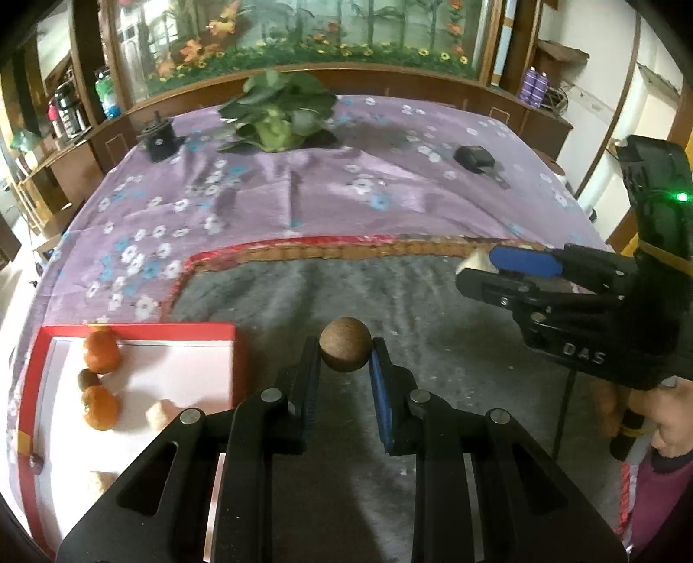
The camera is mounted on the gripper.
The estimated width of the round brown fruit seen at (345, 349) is 0.9 inches.
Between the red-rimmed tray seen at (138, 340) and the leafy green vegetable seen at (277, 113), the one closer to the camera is the red-rimmed tray.
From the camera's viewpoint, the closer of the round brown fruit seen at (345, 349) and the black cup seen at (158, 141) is the round brown fruit.
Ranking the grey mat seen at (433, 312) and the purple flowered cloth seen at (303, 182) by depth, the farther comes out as the purple flowered cloth.
